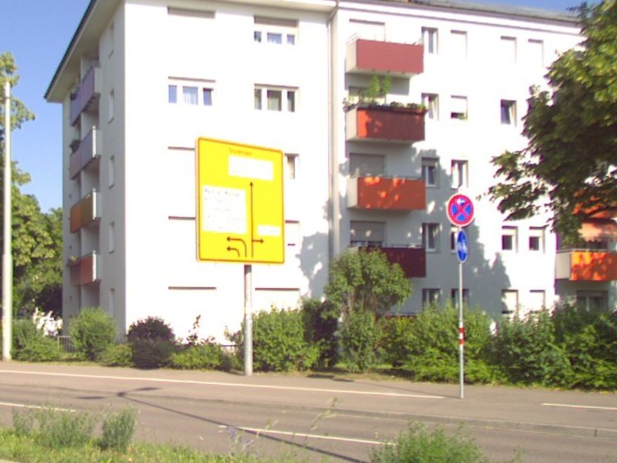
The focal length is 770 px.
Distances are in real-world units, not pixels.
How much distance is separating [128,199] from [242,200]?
1065cm

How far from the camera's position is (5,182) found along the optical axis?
92.6 ft

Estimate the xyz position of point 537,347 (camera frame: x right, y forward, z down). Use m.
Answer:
(4.60, 17.27, 2.37)

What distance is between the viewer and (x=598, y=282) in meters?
36.4

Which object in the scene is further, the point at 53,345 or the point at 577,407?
the point at 53,345

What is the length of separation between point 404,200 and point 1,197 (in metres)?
15.8

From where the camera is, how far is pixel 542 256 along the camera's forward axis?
1442 inches

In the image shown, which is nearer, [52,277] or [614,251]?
[614,251]

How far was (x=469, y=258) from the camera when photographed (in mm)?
34663

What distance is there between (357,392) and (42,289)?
45047 millimetres

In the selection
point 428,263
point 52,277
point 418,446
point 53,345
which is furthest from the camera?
point 52,277

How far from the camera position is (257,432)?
11.1 m

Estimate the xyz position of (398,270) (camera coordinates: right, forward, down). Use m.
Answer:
(2.10, 19.79, 0.95)

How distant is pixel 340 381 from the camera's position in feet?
62.6

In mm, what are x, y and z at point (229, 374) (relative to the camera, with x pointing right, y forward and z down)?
(-2098, 20810, 3753)

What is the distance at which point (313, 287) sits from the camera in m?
31.9

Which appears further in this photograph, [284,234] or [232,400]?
[284,234]

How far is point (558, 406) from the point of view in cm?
1465

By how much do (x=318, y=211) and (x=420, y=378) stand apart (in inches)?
576

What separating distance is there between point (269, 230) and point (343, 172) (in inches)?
500

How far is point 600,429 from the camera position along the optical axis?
12.0 meters

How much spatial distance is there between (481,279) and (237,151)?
18043 mm

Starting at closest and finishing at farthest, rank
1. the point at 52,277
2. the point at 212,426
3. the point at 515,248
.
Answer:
the point at 212,426 → the point at 515,248 → the point at 52,277
